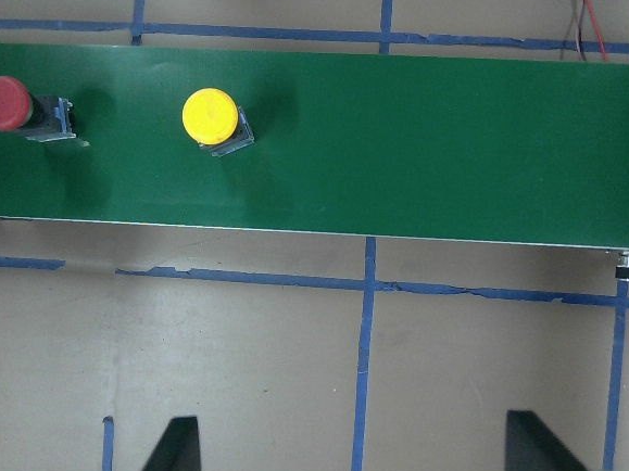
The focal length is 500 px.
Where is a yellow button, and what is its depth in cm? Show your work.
Pixel: (209, 113)
Opposite edges: (210, 88), (210, 144)
Span in pixels = 144 - 88 = 56 px
Real span ≈ 4.0 cm
Distance = focal length · real span / span in pixels = 500 · 4.0 / 56 = 35.7 cm
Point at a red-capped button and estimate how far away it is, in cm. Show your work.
Pixel: (3, 101)
Opposite edges: (4, 76), (4, 130)
Span in pixels = 130 - 76 = 54 px
Real span ≈ 3.8 cm
Distance = focal length · real span / span in pixels = 500 · 3.8 / 54 = 35.2 cm
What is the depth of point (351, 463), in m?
0.485
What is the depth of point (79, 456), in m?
0.499
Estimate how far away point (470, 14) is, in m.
0.472
